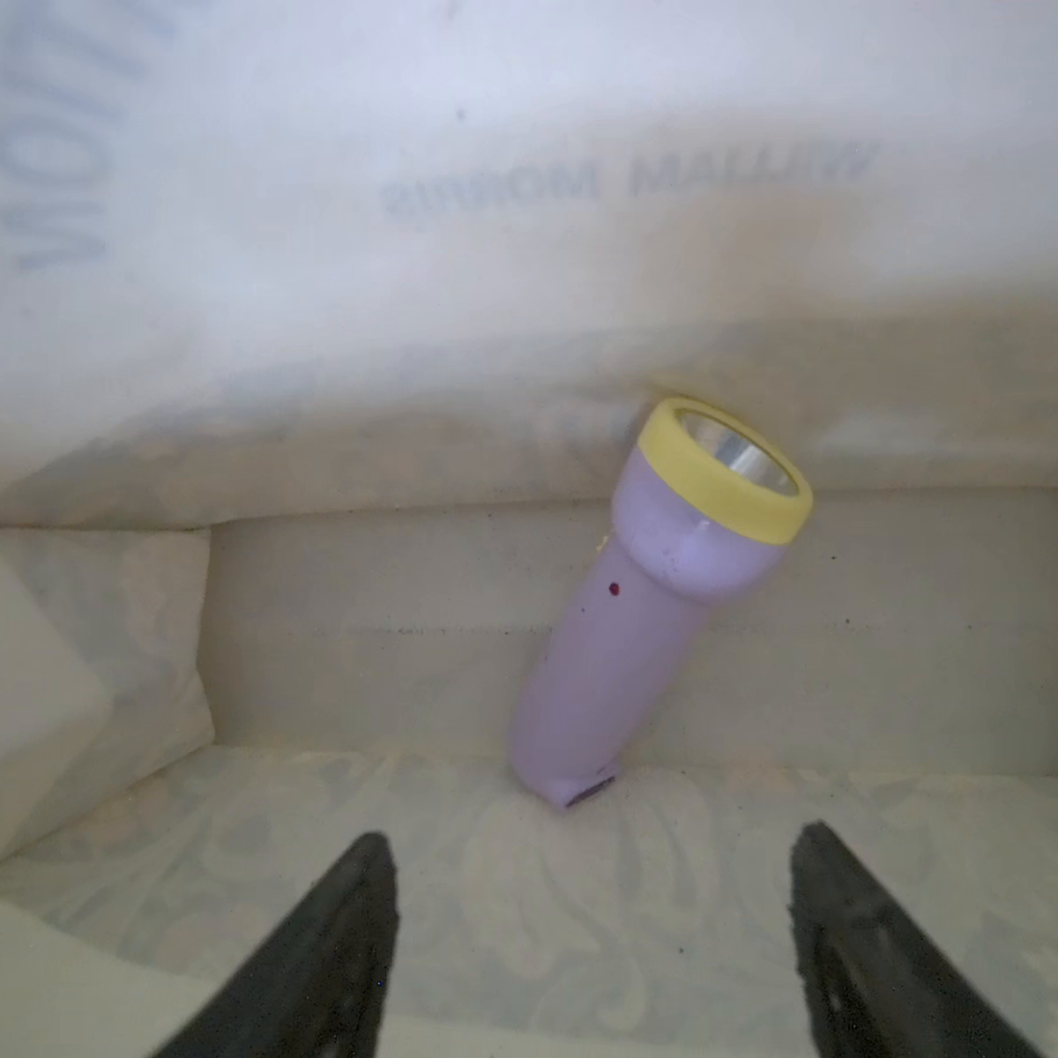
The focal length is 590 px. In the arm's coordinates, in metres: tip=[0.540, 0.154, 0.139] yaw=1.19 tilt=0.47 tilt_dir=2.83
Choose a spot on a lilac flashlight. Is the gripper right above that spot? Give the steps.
Lilac flashlight: at (629, 623)
Going straight down, the gripper lands at: (605, 717)
Error right in the picture ≈ 0.007 m
Error up in the picture ≈ 0.026 m
Picture right, in the arm's axes = (cos(yaw), sin(yaw)) = (cos(1.19), sin(1.19)) = (0.372, 0.928)
Picture up, in the arm's axes = (-sin(yaw), cos(yaw)) = (-0.928, 0.372)
Move = error right · picture right + error up · picture up = 0.007 · (0.372, 0.928) + 0.026 · (-0.928, 0.372) = (-0.022, 0.016) m
Goal = tip + move = (0.540, 0.154) + (-0.022, 0.016) = (0.518, 0.170) m
Distance to move = √((-0.022)² + 0.016²) = 0.027 m
Lined up (within 0.02 m)? 0.027 ≥ 0.02, so no
